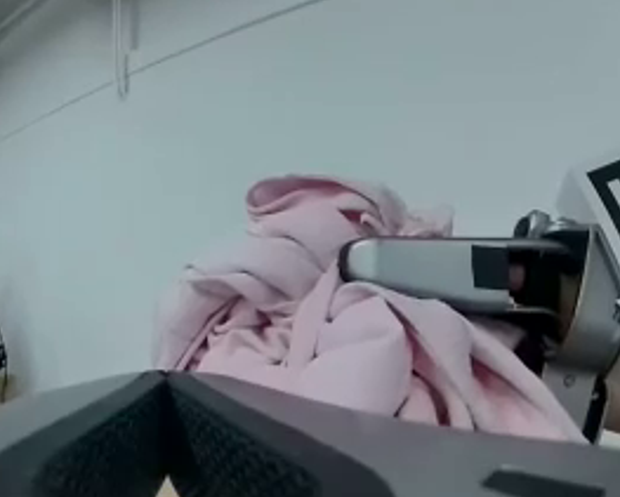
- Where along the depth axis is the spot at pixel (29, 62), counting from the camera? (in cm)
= 159.1
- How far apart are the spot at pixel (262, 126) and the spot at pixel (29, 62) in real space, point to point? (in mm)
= 1814
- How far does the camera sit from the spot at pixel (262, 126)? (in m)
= 1.164
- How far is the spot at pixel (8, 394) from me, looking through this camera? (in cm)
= 129.3
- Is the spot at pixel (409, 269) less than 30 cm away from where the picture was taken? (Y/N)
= Y
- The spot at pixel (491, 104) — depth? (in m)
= 1.014
